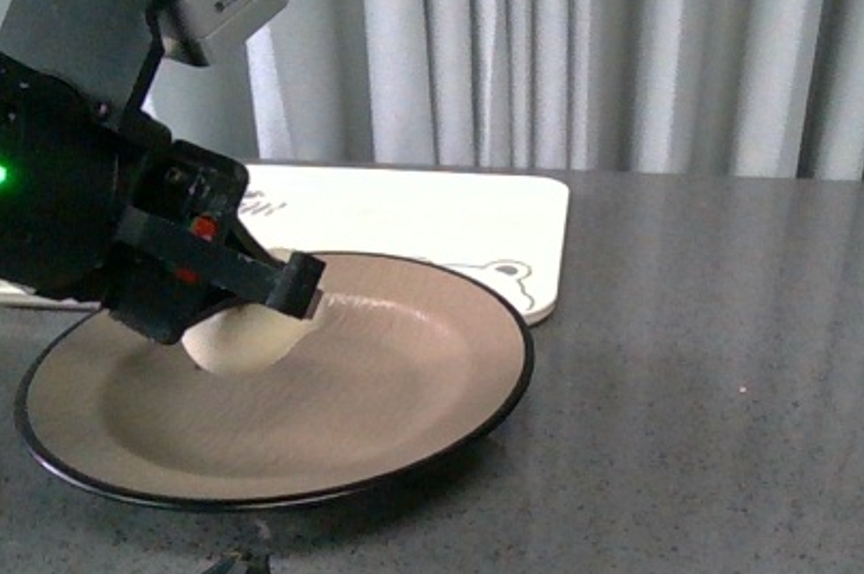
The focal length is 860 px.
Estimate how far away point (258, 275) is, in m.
0.295
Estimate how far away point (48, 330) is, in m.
0.507
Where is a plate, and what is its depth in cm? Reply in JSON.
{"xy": [414, 363], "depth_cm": 42.9}
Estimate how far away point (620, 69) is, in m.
0.773
